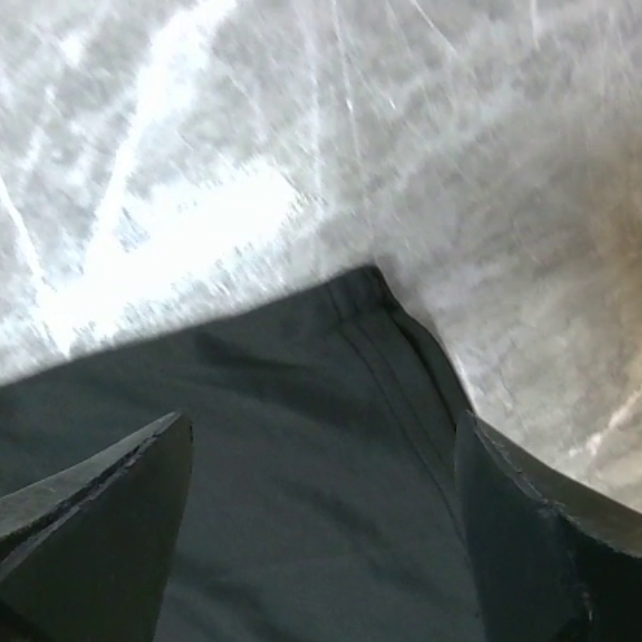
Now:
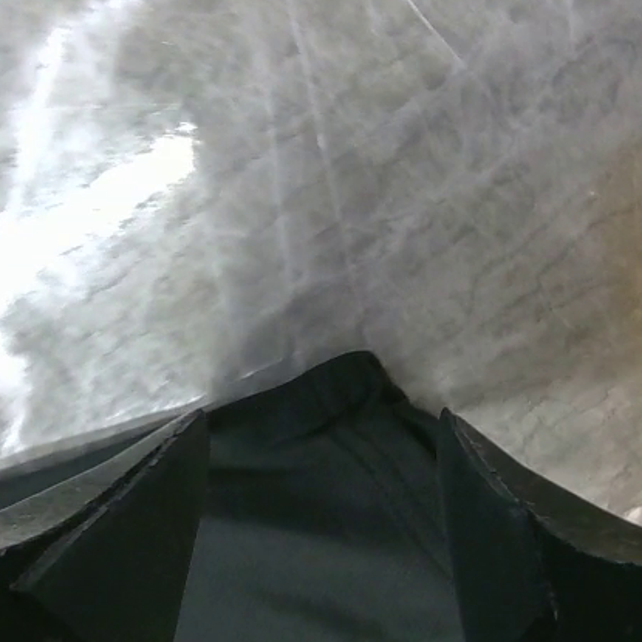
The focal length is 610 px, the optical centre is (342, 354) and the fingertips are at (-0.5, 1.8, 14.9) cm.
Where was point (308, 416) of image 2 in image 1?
[324, 317]
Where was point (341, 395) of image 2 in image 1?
[351, 300]
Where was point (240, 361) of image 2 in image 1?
[278, 271]
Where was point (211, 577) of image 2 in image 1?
[238, 459]
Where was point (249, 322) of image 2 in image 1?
[288, 242]
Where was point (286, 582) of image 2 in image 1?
[299, 470]
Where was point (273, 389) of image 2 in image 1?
[300, 293]
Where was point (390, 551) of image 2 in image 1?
[386, 448]
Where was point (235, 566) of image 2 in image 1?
[258, 450]
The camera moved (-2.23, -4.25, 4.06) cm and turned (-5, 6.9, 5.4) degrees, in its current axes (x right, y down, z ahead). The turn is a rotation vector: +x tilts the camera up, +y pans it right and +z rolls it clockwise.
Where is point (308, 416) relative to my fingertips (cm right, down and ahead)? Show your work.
In image 1: (324, 317)
Lens distortion: small
Corrected for the turn = (324, 317) rotated by (5, -6.9, -5.4) degrees = (243, 268)
Shift in y = 268 − 416 = -148 px
Pixels from centre = 268 − 354 = -86 px
Depth = (focal length × move down − pixels from centre × move ahead) / shift = (610 × (-4.25) − (-86) × 4.06) / (-148) = (-2592.5 − (-349.16)) / (-148) = -2243.34 / (-148) = 15.2 cm
Right of the camera = (x − centre x) × depth / focal length = (308 − 342) × 15.2 / 610 = -0.8 cm
Down from the camera = (y − centre y) × depth / focal length = (416 − 354) × 15.2 / 610 = 1.5 cm
Offset = (right, down, depth) − fingertips = (-0.8, 1.5, 15.2) − (-0.5, 1.8, 14.9) = (-0.3, -0.3, 0.3) cm
Between the fingers? yes
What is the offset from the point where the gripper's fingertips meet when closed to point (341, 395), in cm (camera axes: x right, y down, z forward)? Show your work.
In image 1: (351, 300)
Lens distortion: small
Corrected for the turn = (351, 300) rotated by (5, -6.9, -5.4) degrees = (269, 248)
Shift in y = 248 − 395 = -147 px
Pixels from centre = 248 − 354 = -106 px
Depth = (focal length × move down − pixels from centre × move ahead) / shift = (610 × (-4.25) − (-106) × 4.06) / (-147) = (-2592.5 − (-430.36)) / (-147) = -2162.14 / (-147) = 14.7 cm
Right of the camera = (x − centre x) × depth / focal length = (341 − 342) × 14.7 / 610 = 0.0 cm
Down from the camera = (y − centre y) × depth / focal length = (395 − 354) × 14.7 / 610 = 1.0 cm
Offset = (right, down, depth) − fingertips = (0.0, 1.0, 14.7) − (-0.5, 1.8, 14.9) = (0.5, -0.8, -0.2) cm
Between the fingers? maybe
